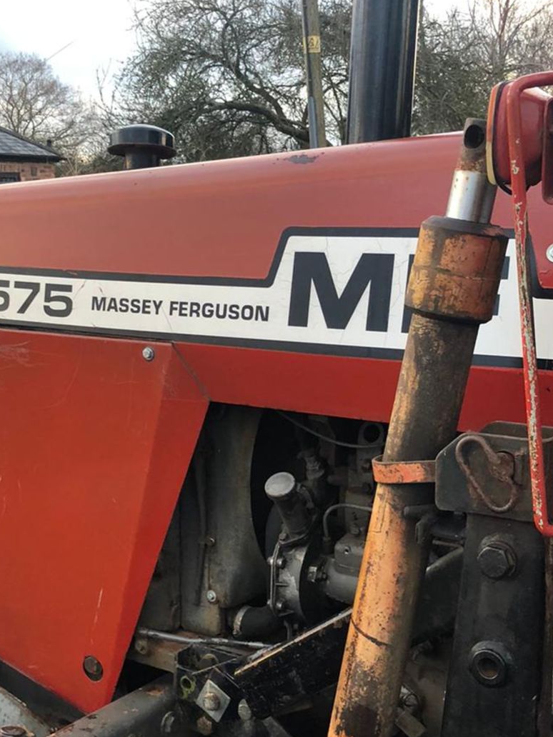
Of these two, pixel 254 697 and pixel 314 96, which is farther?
pixel 314 96

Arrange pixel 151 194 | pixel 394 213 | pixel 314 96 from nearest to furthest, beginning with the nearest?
pixel 394 213, pixel 151 194, pixel 314 96

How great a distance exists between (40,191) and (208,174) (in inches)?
18.3

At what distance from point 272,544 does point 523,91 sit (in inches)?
45.0

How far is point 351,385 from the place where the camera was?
1.73 m

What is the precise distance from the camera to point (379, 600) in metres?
1.37

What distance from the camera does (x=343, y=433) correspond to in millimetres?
1936

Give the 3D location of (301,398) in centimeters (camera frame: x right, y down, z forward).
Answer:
(4, 5, 181)

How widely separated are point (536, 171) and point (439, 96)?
12.7 metres

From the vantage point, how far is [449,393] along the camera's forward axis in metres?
1.33

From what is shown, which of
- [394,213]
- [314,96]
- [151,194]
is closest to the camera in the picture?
[394,213]

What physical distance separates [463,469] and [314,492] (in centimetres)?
69

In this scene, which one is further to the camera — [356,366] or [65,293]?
[65,293]

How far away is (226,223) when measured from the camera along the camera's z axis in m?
1.85

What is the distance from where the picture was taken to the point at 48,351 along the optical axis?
2148mm

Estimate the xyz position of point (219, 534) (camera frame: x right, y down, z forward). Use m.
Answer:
(-0.12, 0.34, 2.08)

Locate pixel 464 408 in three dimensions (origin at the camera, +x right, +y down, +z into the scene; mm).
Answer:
(298, 64, 1636)

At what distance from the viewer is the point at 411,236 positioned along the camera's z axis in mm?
1631

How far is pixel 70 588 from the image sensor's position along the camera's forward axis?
2130 mm

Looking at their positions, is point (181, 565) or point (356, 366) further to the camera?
point (181, 565)

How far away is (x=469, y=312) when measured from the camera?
4.28ft

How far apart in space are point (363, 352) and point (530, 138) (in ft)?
1.98

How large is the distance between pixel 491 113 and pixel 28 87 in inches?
1181
